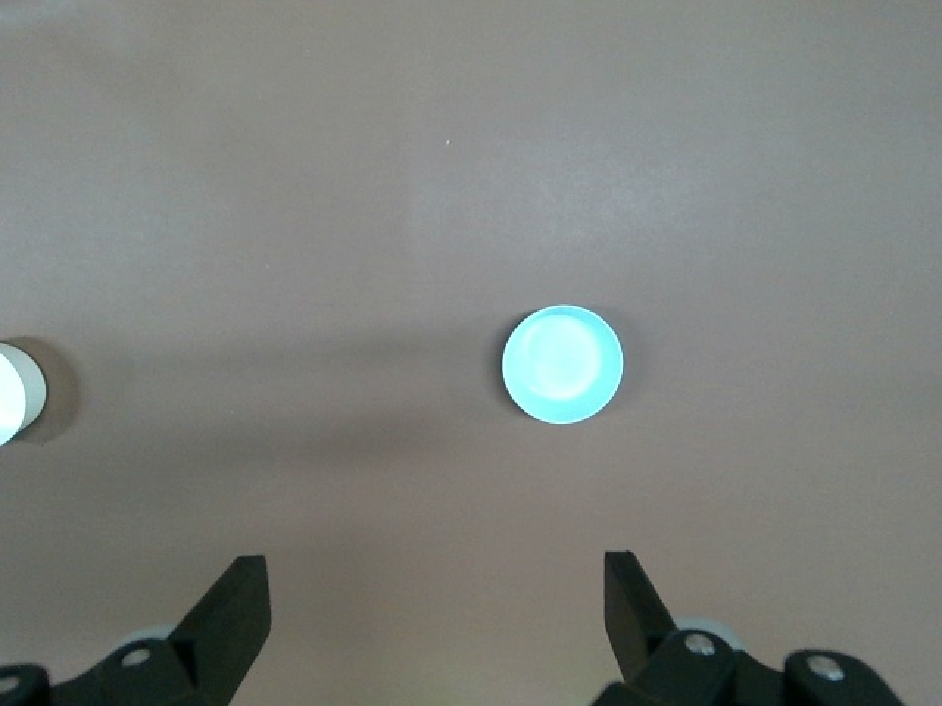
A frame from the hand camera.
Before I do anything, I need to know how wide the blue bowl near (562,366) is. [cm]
12.5 cm

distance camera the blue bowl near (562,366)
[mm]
606 mm

